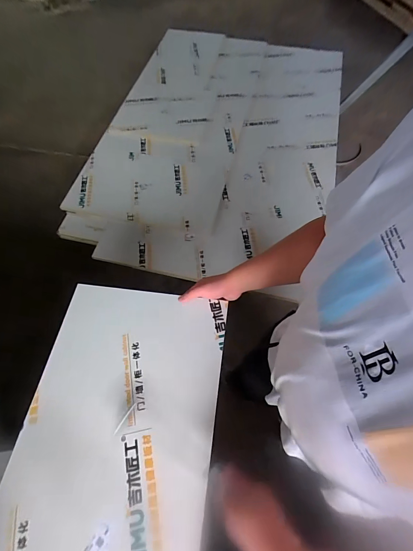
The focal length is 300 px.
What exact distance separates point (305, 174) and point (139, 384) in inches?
52.23

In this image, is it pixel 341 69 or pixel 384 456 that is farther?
pixel 341 69

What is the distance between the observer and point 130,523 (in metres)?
0.513

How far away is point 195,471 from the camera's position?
52.3 cm

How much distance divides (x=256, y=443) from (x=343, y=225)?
47.65 inches

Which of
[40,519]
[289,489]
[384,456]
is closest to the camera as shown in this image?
[384,456]

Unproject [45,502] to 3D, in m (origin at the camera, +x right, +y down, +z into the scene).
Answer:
(-0.282, 0.399, 0.527)

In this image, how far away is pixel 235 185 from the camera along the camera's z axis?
1458mm

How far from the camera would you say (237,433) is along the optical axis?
1293 mm

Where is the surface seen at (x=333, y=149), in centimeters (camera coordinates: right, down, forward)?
(68.3, -68.0, 161.6)

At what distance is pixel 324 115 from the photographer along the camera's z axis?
1.795 meters

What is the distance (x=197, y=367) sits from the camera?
25.36 inches

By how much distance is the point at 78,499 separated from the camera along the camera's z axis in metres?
0.529

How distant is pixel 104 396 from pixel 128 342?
0.390 feet

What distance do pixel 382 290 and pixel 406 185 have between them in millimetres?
91

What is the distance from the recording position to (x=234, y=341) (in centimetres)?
135.9

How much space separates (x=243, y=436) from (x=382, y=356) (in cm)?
120.3

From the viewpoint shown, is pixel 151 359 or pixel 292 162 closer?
pixel 151 359

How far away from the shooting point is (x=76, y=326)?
0.691 meters

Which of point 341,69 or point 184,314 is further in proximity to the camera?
point 341,69

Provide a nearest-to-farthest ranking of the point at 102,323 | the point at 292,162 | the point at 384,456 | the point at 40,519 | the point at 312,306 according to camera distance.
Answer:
1. the point at 384,456
2. the point at 312,306
3. the point at 40,519
4. the point at 102,323
5. the point at 292,162

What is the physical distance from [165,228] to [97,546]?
1.049m

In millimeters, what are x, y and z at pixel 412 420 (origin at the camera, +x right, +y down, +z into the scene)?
(157, 111, 229)
